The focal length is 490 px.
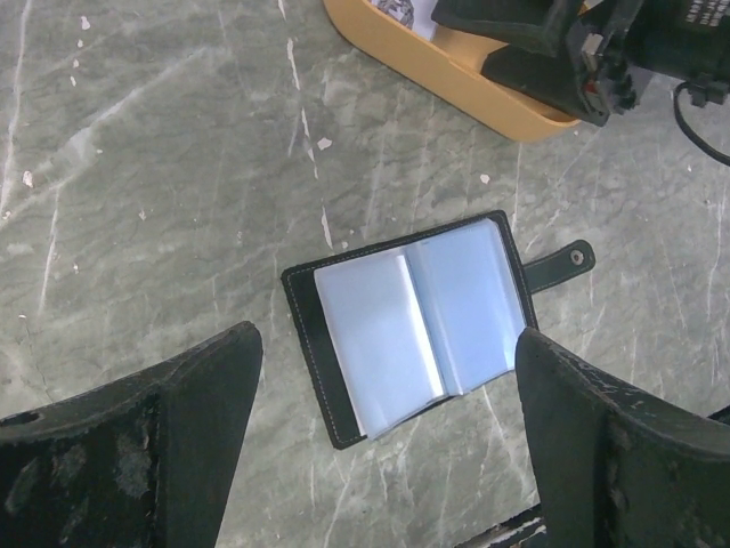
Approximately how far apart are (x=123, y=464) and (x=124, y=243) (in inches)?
7.56

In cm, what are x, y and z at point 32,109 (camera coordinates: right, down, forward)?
(-15.5, -7.7, 24.2)

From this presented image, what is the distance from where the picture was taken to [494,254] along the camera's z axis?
31.2 centimetres

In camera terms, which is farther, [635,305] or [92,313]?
[635,305]

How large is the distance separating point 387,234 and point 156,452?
0.733 ft

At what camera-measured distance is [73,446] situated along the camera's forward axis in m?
0.069

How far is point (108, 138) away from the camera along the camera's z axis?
252 millimetres

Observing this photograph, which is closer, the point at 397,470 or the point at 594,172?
the point at 397,470

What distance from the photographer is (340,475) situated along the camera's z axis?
0.905 feet

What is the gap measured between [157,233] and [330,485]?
16.2 cm

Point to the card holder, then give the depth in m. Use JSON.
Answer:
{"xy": [414, 325], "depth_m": 0.289}

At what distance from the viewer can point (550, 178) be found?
352 mm

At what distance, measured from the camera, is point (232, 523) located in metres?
0.254

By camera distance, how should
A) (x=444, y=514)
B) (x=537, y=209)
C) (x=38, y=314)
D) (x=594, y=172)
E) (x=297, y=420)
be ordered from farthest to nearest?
(x=594, y=172) > (x=537, y=209) > (x=444, y=514) > (x=297, y=420) > (x=38, y=314)

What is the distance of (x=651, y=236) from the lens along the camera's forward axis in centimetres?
38.5

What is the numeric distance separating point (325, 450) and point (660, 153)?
1.190 feet

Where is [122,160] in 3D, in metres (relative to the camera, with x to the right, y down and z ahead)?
(-0.119, -0.056, 0.254)

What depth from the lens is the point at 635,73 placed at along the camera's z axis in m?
0.245
